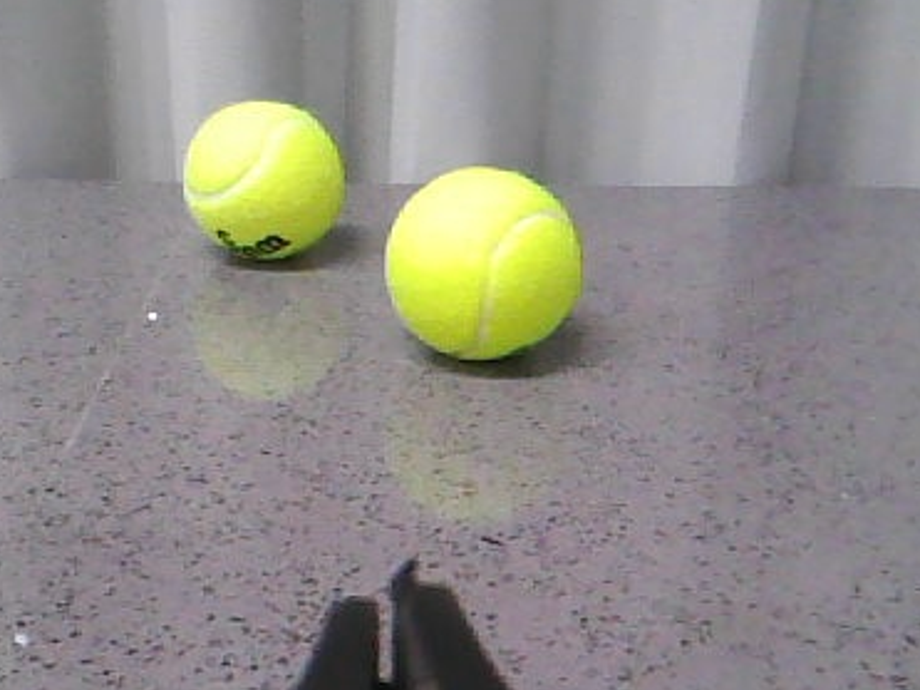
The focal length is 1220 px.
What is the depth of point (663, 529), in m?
0.325
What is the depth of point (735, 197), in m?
0.641
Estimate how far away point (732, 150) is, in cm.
64.3
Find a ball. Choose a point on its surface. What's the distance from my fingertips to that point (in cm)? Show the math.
Where the fingertips would meet: pixel (403, 684), depth ≈ 11.7 cm
Ball: pixel (484, 261), depth ≈ 39.5 cm
Ahead = object depth - fingertip depth = 39.5 - 11.7 = 27.8 cm
Right of the fingertips ≈ 3.4 cm
Down from the fingertips ≈ -6.0 cm
Distance = √(ahead² + right² + down²) = √(27.8² + 3.4² + (-6.0)²) = 28.6 cm
